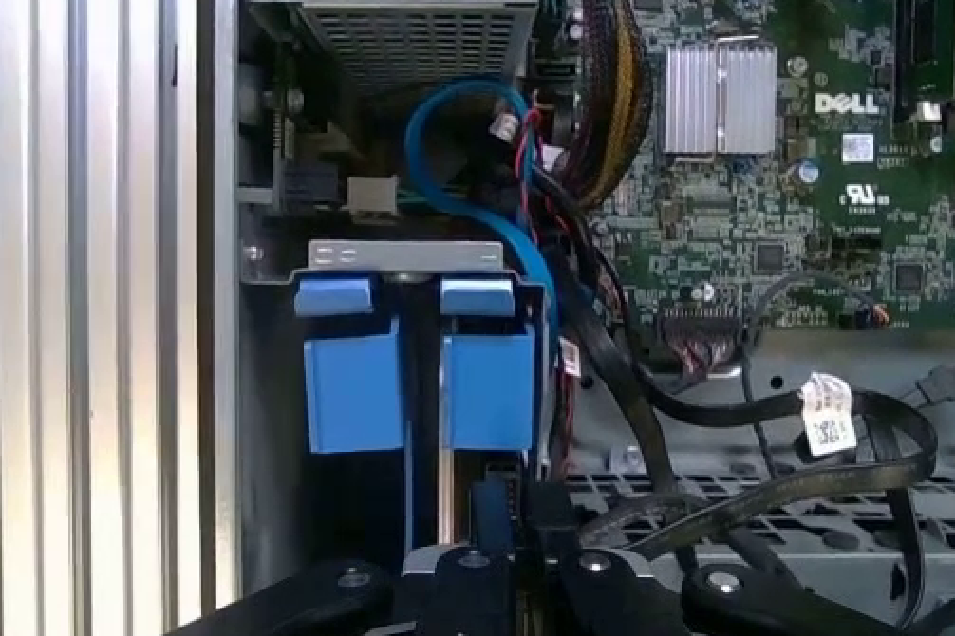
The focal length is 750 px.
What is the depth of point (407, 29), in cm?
17.5
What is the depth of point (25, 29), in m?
0.32
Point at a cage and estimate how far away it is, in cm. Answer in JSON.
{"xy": [397, 257], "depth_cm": 16.9}
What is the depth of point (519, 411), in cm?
17.1
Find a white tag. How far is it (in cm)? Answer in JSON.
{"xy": [828, 414], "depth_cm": 20.8}
